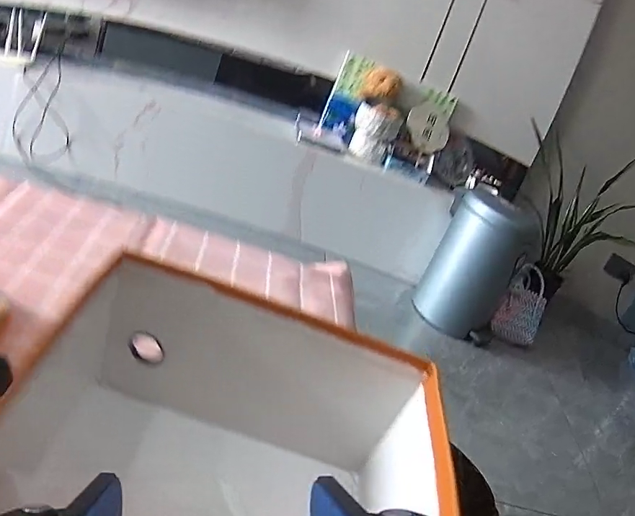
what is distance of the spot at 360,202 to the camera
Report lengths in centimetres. 158.3 cm.
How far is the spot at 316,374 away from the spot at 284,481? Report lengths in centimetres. 7.9 cm.
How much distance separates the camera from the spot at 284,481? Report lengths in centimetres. 34.0 cm.
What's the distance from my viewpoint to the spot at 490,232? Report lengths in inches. 55.0 in.
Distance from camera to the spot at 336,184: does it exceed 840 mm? Yes.
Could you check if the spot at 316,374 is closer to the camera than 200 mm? No.
